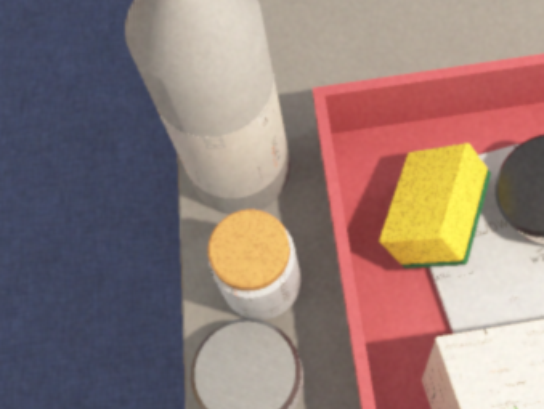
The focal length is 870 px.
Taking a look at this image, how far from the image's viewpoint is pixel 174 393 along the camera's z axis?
53.38 inches

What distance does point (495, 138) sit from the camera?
754mm

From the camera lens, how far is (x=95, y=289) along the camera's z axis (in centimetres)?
143.0

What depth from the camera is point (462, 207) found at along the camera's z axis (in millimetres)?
657

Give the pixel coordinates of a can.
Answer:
(247, 376)

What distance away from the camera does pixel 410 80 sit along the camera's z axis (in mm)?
702

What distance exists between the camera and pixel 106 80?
157.2cm

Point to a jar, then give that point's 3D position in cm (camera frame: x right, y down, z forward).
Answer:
(254, 263), at (-1.3, 4.3, 63.8)
